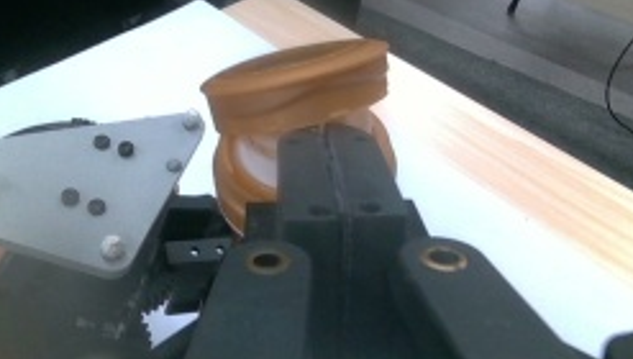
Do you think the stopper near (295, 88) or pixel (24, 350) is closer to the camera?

the stopper near (295, 88)

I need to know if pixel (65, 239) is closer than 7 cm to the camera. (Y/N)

N

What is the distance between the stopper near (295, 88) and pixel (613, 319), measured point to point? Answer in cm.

about 31 cm

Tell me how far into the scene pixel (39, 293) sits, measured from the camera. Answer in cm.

about 17 cm

